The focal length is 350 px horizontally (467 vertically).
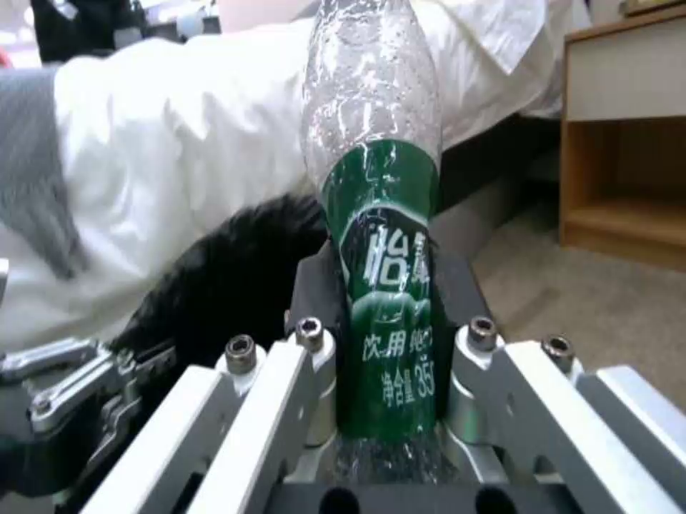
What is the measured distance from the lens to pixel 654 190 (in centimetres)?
98.8

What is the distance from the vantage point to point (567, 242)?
100.8 cm

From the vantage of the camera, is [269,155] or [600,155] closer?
[269,155]

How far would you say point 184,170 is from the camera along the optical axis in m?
0.492

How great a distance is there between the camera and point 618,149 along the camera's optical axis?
1.055 m

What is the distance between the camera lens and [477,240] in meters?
1.064

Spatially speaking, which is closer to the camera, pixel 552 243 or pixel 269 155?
pixel 269 155

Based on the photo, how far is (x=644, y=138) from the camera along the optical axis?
1004 mm

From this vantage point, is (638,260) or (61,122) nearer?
(61,122)

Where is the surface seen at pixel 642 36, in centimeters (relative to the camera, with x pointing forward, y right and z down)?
(74.5, 63.8, -35.6)

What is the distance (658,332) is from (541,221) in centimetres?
52.3

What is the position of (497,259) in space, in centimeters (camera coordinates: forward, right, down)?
(103.3, 45.7, 0.4)

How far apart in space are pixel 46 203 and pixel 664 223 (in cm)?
121.0

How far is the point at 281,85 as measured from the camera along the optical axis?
1.784 ft

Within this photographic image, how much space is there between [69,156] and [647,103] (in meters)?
1.079

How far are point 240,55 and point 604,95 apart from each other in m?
0.843

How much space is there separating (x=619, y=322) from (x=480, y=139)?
0.429 metres

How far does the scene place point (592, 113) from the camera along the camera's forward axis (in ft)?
2.841

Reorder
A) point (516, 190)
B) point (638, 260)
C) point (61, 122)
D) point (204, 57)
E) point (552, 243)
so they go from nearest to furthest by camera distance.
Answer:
point (61, 122)
point (204, 57)
point (638, 260)
point (552, 243)
point (516, 190)

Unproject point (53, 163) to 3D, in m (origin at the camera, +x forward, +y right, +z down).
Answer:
(0.418, -0.351, -0.086)

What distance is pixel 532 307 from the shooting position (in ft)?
2.695

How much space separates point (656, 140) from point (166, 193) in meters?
1.248

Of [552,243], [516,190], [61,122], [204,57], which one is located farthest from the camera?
[516,190]
